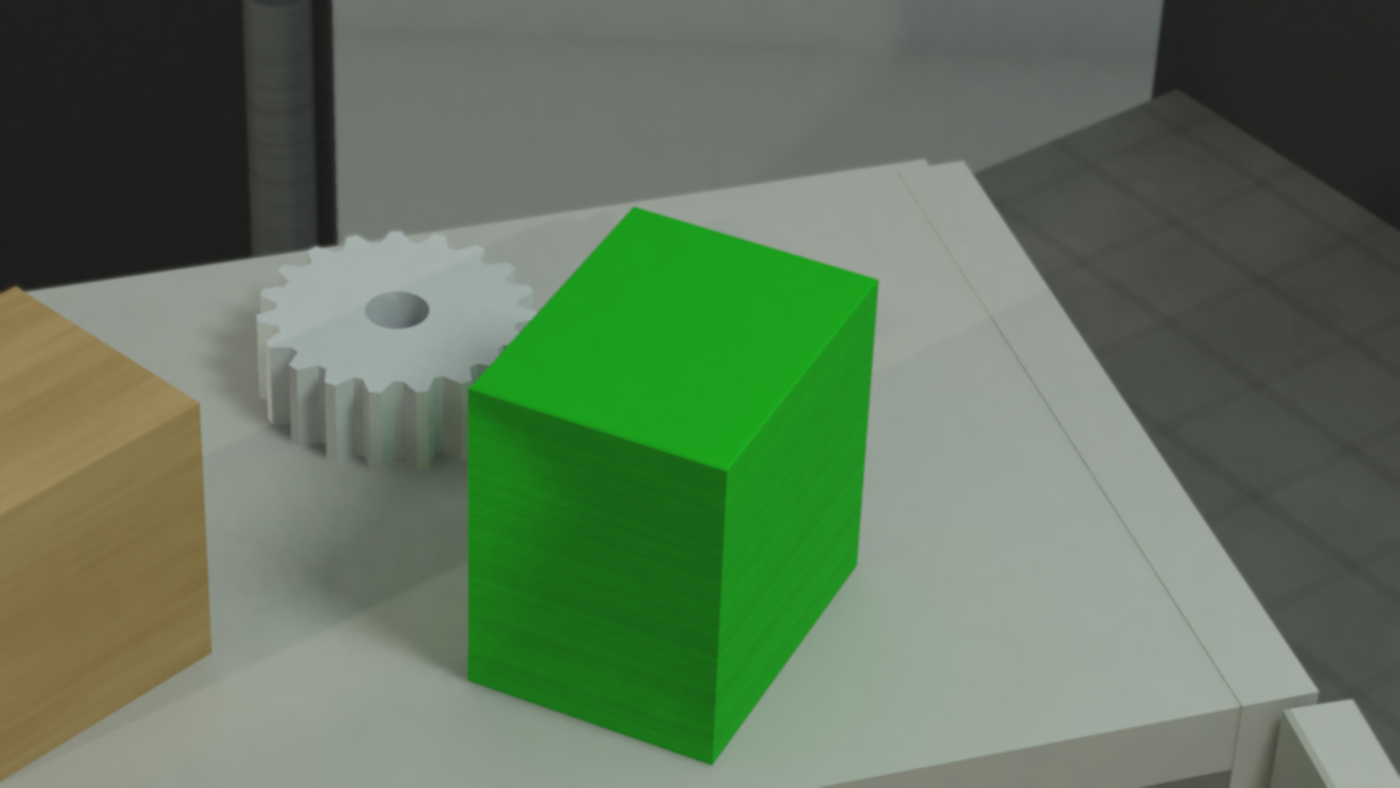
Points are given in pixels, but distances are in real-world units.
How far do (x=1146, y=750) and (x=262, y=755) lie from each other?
16.2cm

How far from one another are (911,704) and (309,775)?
0.366 ft

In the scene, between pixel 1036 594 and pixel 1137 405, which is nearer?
pixel 1036 594

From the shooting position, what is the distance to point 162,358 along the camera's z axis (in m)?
0.81

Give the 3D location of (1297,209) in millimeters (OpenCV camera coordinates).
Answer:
(202, -62, 1344)

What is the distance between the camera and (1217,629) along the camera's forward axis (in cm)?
75.3

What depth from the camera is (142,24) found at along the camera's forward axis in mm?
1610

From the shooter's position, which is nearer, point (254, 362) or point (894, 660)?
point (894, 660)

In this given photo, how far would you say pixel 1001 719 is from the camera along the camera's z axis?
0.73 metres

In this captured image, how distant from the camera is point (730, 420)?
2.257 feet

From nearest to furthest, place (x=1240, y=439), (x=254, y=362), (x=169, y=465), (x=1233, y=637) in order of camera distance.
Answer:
(x=169, y=465) < (x=1233, y=637) < (x=254, y=362) < (x=1240, y=439)

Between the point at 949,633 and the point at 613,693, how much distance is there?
0.07m

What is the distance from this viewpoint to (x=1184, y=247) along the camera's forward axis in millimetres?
1323

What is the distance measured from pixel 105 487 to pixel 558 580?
8.2 centimetres

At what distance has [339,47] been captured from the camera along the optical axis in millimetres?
3120

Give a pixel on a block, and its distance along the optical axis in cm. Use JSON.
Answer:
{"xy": [667, 481], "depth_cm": 68.4}

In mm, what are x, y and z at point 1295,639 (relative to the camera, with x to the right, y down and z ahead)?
(174, 72, 1161)

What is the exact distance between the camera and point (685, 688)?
0.71 meters
